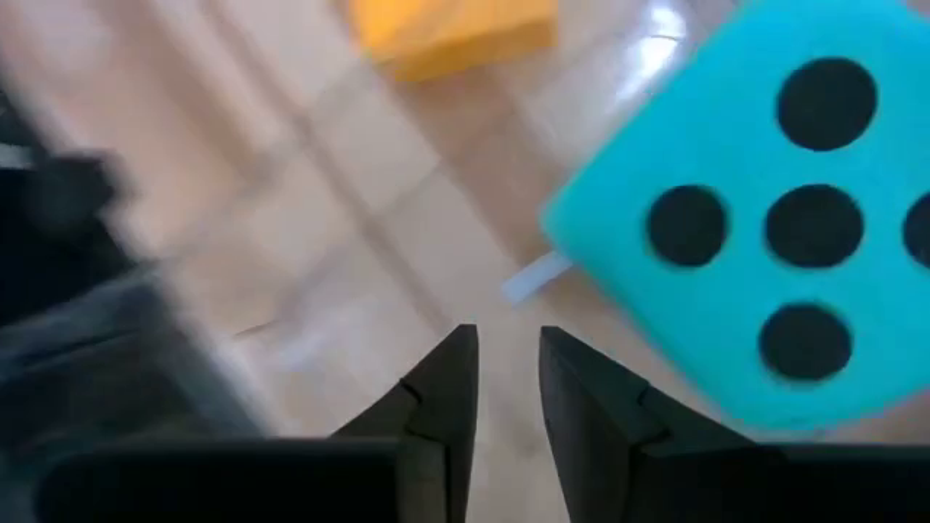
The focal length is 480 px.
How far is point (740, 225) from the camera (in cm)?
10.1
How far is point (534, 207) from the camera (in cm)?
18.2
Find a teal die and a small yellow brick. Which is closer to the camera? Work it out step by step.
Teal die: pixel (741, 218), depth ~ 10.1 cm
Small yellow brick: pixel (427, 37), depth ~ 15.3 cm
Comparison: 10.1 < 15.3
Closer to the camera: teal die
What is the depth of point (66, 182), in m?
0.213
